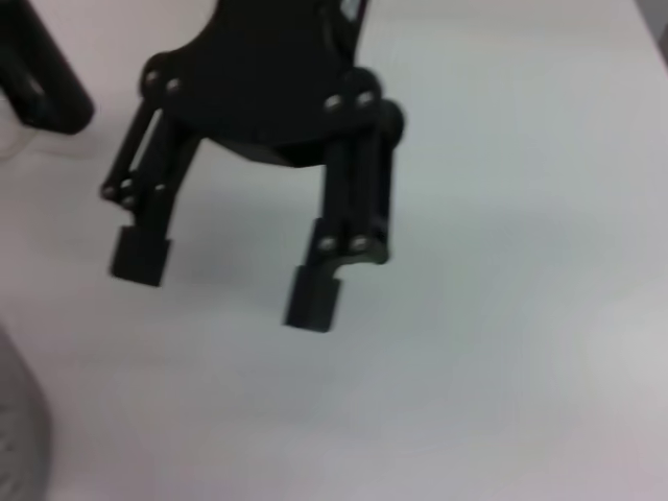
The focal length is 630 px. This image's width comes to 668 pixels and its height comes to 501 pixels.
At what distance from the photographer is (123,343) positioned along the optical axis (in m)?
0.291

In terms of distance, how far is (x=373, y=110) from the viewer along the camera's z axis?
15.1 cm

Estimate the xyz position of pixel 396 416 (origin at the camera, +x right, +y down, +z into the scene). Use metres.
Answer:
(0.029, 0.070, 0.273)

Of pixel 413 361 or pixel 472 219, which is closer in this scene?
pixel 413 361

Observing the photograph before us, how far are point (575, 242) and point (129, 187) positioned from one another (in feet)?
0.773

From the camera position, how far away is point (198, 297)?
0.306 metres

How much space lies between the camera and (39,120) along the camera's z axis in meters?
0.336

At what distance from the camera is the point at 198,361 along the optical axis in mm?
287

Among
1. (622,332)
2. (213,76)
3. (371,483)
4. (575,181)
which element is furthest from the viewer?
(575,181)

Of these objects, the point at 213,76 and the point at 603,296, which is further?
the point at 603,296

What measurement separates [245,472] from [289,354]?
0.055 meters

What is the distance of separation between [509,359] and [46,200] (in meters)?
0.250

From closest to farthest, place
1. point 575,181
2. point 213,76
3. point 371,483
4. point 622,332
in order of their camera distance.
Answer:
point 213,76, point 371,483, point 622,332, point 575,181

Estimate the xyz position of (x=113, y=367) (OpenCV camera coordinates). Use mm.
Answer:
(-95, 50, 284)

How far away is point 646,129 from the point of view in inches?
15.09

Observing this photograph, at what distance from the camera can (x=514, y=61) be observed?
0.421 m

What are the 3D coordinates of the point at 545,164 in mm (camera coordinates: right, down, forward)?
(124, -52, 365)

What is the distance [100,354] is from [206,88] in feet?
0.538

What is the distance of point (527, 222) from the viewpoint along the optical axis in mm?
339

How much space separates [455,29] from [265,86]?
12.48 inches

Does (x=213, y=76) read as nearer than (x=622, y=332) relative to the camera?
Yes

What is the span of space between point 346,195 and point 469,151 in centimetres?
23.1

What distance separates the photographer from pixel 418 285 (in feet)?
1.029
